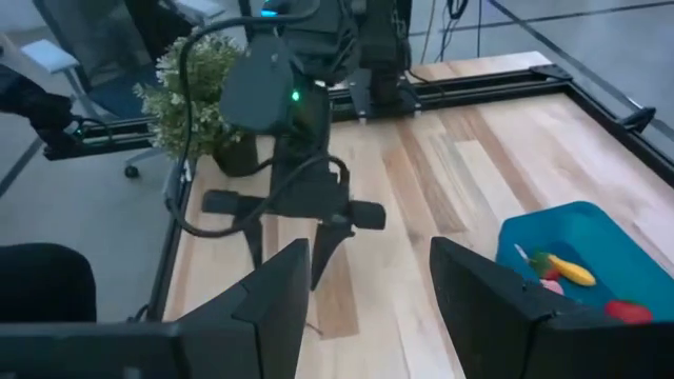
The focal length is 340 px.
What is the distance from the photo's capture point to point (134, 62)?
1.717m

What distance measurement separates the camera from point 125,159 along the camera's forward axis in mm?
2023

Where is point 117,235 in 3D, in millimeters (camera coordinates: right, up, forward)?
(-1068, -210, 1638)

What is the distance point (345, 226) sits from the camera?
1.138ft

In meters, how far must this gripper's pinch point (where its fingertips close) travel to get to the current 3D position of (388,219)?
0.389

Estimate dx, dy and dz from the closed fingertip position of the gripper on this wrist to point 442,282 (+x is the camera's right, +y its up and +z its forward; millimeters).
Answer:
(19, -7, -15)

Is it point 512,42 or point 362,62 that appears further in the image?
point 512,42

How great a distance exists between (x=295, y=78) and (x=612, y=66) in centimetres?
308.7

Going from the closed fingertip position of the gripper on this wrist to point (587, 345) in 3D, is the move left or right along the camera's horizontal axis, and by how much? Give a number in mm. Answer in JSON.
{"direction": "right", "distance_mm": 24}

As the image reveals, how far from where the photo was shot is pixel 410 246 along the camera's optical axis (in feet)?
1.502

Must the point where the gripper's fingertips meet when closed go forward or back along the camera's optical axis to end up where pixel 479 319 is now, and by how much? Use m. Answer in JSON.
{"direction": "back", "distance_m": 0.034}

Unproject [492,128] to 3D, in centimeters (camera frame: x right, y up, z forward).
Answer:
(28.2, 11.5, 62.1)

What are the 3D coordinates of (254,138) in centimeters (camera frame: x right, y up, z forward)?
(-13.6, 8.7, 55.5)

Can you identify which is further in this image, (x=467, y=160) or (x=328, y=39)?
(x=467, y=160)

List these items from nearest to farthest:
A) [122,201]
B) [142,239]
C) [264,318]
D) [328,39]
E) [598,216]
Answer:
1. [264,318]
2. [328,39]
3. [598,216]
4. [142,239]
5. [122,201]

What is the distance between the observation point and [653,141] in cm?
54.6

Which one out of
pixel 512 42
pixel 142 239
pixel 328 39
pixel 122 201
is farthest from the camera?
pixel 512 42

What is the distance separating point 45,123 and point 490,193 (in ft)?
2.469

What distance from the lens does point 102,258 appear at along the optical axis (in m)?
1.548

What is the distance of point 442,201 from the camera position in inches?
20.06

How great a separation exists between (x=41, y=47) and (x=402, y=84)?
4.591ft

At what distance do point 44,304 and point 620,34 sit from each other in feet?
12.742

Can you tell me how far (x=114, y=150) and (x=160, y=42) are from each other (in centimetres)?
26.2

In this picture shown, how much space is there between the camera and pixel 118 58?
5.397 feet

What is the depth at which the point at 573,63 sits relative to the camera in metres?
2.517

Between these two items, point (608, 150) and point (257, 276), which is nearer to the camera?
point (257, 276)

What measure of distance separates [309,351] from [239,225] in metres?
0.164
